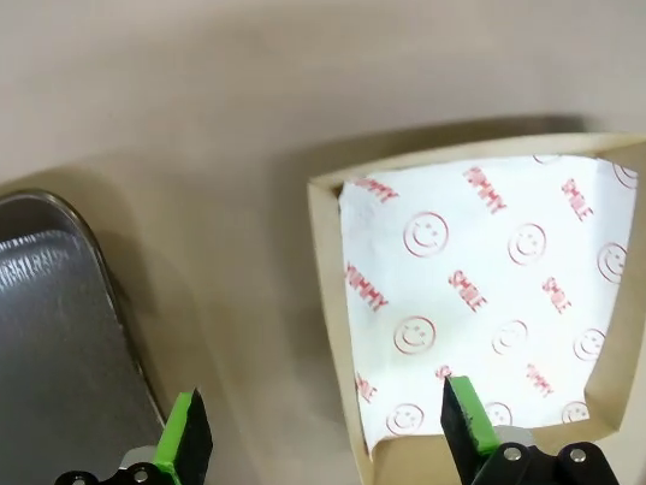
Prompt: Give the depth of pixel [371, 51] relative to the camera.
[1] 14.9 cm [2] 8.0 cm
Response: 1

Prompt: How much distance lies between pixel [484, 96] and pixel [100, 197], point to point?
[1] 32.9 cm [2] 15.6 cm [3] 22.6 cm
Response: 2

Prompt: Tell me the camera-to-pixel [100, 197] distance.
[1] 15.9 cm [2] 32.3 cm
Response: 1

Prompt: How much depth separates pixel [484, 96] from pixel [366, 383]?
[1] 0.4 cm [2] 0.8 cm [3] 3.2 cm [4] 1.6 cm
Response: 3

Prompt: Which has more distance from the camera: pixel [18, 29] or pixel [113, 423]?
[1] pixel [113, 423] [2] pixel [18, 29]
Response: 1

